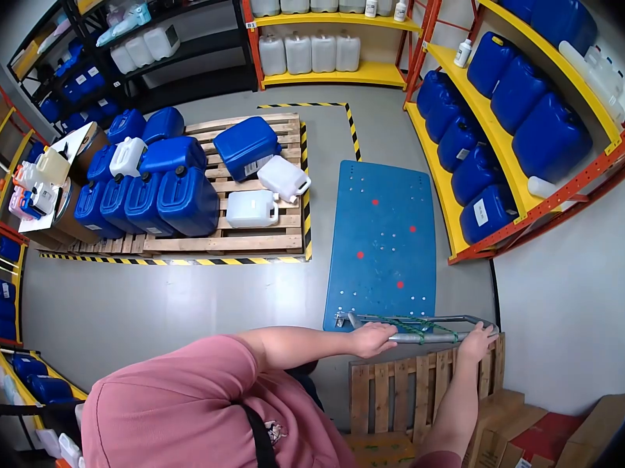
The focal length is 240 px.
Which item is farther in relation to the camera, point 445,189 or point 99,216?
point 445,189

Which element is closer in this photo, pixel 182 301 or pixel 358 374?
pixel 358 374

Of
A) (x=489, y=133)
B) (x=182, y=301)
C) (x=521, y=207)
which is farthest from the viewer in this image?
(x=182, y=301)

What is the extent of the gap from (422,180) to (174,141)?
1755mm

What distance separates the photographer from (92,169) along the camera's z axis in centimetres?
124.0

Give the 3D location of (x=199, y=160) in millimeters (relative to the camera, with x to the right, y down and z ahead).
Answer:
(-741, -482, 1401)

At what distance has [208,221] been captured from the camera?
1315 millimetres

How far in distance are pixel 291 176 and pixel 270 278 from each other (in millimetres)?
655

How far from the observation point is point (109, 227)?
1291 millimetres

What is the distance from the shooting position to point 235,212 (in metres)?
1.33

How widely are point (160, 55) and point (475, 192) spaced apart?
3.01m

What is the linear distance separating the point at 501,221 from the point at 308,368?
4.542ft

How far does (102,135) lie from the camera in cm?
136.7

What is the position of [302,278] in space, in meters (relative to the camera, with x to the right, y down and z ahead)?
(-0.063, 0.275, 1.476)

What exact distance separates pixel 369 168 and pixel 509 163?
0.92 metres

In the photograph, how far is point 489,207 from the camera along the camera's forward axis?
1.12 metres

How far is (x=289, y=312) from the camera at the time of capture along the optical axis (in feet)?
4.74

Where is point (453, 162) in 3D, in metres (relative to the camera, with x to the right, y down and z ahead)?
(1.062, -0.537, 1.528)

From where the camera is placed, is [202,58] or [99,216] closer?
[99,216]

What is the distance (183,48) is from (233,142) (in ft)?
5.07

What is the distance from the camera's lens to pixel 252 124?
1447mm

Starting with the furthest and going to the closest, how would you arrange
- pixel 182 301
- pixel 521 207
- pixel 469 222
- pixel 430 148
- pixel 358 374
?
pixel 430 148 > pixel 182 301 > pixel 469 222 > pixel 358 374 > pixel 521 207

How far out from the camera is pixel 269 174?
145.7 centimetres
